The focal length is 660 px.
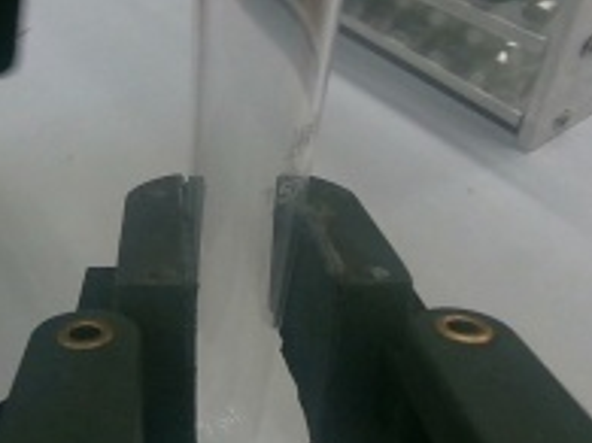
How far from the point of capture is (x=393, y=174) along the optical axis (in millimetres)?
251

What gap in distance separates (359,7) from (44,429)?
0.275 metres

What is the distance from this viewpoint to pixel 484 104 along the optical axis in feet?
0.876

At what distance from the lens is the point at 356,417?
8.4 centimetres

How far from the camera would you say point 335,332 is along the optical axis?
0.262 ft

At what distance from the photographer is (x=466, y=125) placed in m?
0.272

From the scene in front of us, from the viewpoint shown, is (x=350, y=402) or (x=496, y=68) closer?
(x=350, y=402)

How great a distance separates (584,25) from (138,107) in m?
0.167

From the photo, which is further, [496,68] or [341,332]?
[496,68]

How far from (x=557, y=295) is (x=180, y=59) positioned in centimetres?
18.9

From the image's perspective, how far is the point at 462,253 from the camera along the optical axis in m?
0.225

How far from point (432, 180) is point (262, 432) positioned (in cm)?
11.7

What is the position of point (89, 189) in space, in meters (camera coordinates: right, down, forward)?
(-0.079, -0.012, 0.245)

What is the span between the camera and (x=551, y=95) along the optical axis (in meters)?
0.245

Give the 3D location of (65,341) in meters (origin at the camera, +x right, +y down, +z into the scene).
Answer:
(-0.025, 0.013, 0.068)

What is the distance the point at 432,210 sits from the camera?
0.239m

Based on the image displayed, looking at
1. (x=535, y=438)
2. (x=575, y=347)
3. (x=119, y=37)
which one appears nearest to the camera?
(x=535, y=438)
